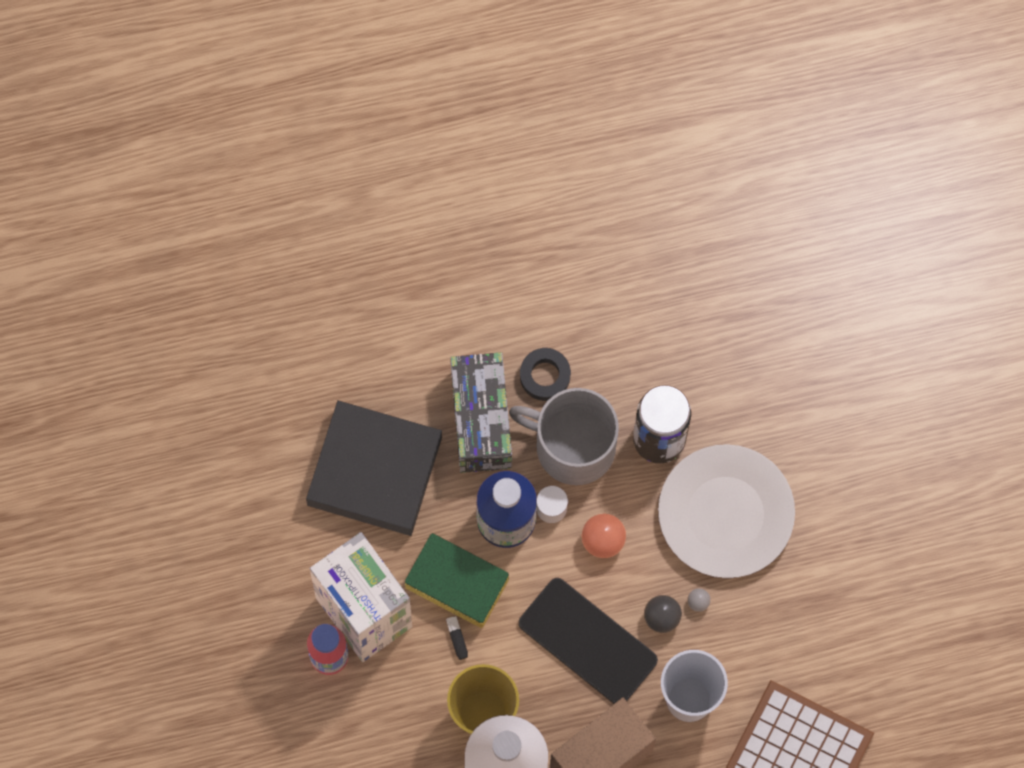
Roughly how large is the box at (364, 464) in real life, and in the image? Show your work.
True size ~ 12.4 cm
Opposite edges: (321, 452), (427, 483)
Apparent size = sqrt((427 - 321)**2 + (483 - 452)**2) = 110 px
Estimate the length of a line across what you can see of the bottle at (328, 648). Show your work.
True size ~ 4.3 cm
Opposite edges: (309, 654), (346, 644)
Apparent size = sqrt((346 - 309)**2 + (654 - 644)**2) = 38 px
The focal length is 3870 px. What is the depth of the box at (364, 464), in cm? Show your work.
Depth = focal length * true size / apparent size = 3870 * 12.4 / 110 = 436.3 cm
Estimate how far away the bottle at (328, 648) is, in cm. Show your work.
Depth = focal length * true size / apparent size = 3870 * 4.3 / 38 = 437.9 cm
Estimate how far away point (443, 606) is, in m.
4.346
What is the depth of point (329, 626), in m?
4.239
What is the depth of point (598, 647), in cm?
434.1
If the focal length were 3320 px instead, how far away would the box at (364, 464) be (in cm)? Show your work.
Depth = focal length * true size / apparent size = 3320 * 12.4 / 110 = 374.3 cm
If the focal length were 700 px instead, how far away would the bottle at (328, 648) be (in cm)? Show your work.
Depth = focal length * true size / apparent size = 700 * 4.3 / 38 = 79.2 cm
